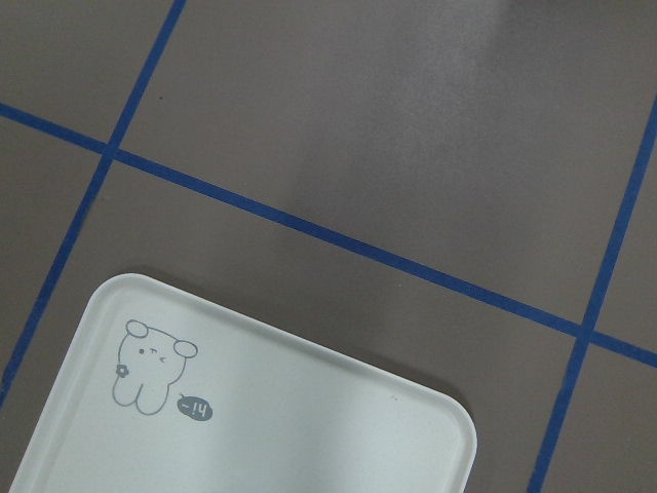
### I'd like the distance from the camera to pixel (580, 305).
36.3 cm.

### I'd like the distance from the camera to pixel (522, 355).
36.0 cm.

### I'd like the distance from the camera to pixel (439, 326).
36.4 cm.

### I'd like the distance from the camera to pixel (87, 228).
38.1 cm.

